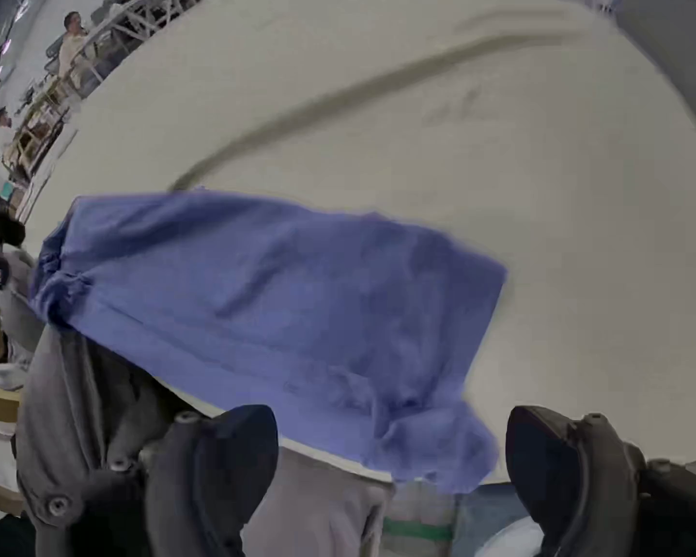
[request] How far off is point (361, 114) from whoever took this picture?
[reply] 0.239 m
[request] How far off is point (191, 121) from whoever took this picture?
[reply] 0.301 m
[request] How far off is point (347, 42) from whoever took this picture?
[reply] 0.305 m
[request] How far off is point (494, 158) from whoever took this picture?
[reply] 0.202 m
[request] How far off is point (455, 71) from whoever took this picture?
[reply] 0.250 m
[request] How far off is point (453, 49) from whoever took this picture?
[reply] 0.271 m
